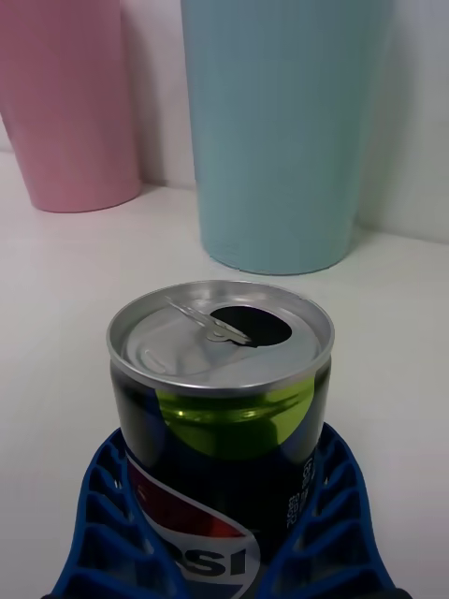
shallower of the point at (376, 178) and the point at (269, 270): the point at (269, 270)
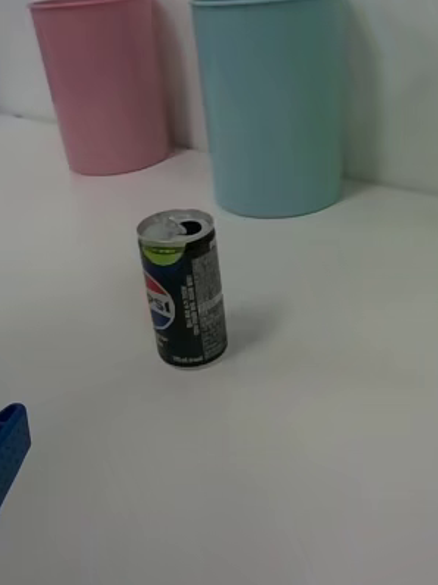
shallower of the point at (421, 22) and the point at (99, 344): the point at (99, 344)
